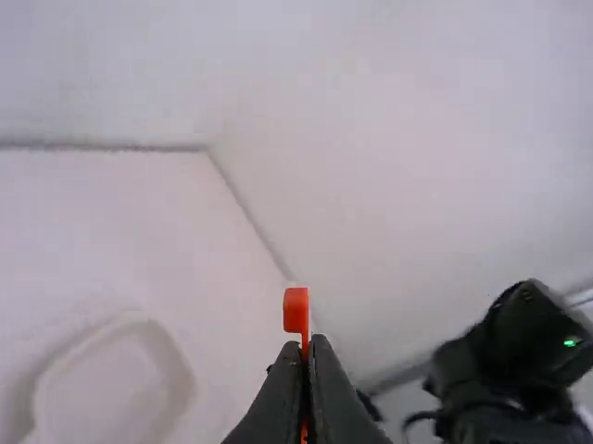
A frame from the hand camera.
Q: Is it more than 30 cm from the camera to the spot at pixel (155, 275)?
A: Yep.
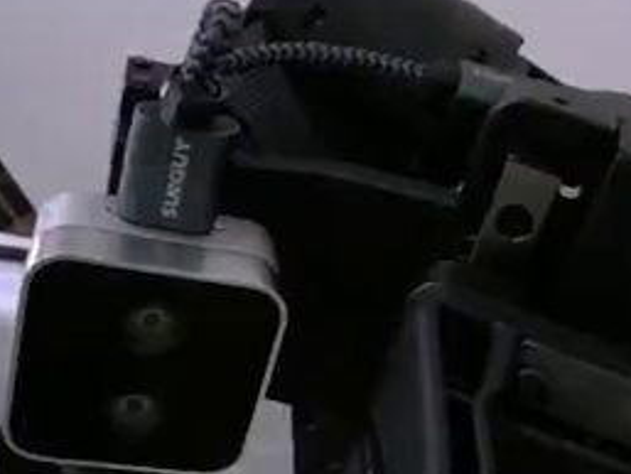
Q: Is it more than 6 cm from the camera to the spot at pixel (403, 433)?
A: Yep.
